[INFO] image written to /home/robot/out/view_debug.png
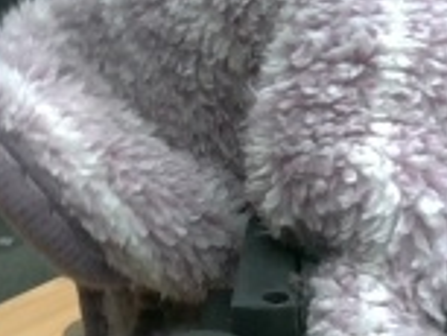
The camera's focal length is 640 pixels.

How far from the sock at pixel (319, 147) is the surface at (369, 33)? Roughly 1.8 centimetres
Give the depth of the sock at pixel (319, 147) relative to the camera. Roughly 8.5 centimetres
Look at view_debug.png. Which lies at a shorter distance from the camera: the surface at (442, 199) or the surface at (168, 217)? The surface at (442, 199)
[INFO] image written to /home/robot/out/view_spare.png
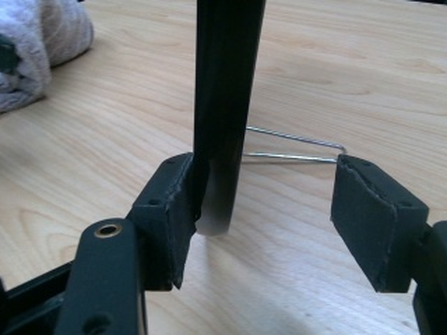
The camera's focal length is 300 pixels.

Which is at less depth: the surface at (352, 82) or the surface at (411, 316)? The surface at (411, 316)
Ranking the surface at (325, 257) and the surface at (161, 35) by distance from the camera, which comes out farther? The surface at (161, 35)
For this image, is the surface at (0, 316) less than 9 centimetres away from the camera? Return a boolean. True
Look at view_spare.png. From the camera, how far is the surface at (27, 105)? Roughly 27.5 centimetres
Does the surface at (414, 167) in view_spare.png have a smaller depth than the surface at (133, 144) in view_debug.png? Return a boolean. False
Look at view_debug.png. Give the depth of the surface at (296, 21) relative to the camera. Roughly 9.2 centimetres
